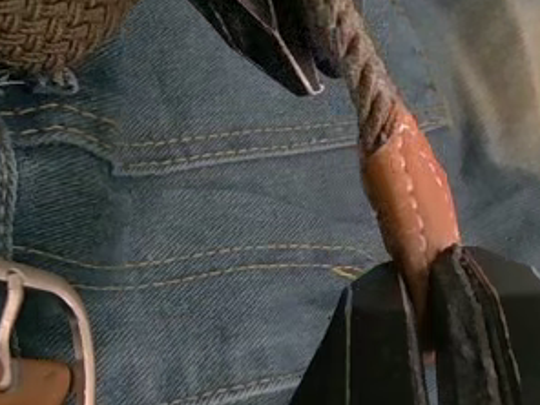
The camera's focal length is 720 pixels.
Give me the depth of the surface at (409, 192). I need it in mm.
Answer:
The surface at (409, 192) sits about 94 millimetres away.
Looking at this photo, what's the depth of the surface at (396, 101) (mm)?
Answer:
It's 100 millimetres away.
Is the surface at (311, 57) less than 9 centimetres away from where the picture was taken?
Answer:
No
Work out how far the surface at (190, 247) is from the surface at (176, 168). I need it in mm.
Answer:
23 millimetres
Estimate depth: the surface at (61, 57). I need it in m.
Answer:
The camera is 0.159 metres from the surface at (61, 57).
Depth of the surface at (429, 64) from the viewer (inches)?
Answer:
Estimated at 11.3 inches.
